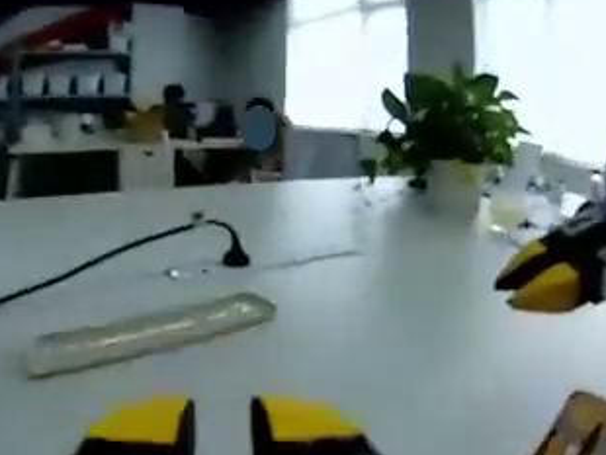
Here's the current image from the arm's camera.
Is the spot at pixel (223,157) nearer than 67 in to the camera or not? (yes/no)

No.

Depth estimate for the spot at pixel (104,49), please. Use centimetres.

421.0

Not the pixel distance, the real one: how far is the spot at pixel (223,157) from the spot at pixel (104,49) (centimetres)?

231.5

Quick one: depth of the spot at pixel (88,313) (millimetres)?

353

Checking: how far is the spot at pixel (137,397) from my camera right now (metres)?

0.250

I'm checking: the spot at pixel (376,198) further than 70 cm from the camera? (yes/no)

Yes.

